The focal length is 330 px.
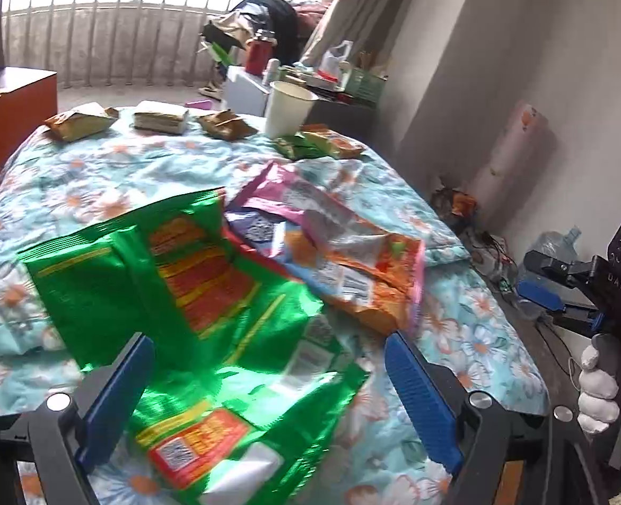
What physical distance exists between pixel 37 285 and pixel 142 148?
0.245 metres

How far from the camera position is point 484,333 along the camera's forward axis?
1.100ft

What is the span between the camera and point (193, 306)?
22.4cm

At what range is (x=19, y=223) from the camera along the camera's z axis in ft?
0.672

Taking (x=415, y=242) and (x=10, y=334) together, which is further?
(x=415, y=242)

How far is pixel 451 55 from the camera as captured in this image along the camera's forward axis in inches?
45.19

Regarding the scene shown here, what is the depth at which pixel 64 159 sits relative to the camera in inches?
11.14

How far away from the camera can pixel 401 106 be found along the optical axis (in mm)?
1367

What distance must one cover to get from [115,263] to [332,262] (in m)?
0.196

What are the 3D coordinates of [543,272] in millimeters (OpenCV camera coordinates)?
(200, 17, 224)

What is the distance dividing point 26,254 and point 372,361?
27.0 cm

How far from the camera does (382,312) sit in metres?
0.271

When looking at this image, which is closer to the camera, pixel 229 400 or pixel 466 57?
pixel 229 400

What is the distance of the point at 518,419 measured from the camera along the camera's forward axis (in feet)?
0.228

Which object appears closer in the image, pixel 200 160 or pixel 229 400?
pixel 229 400

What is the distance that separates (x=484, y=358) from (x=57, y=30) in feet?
8.129

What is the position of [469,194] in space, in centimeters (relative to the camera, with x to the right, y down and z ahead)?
(83.2, -29.2, 153.2)
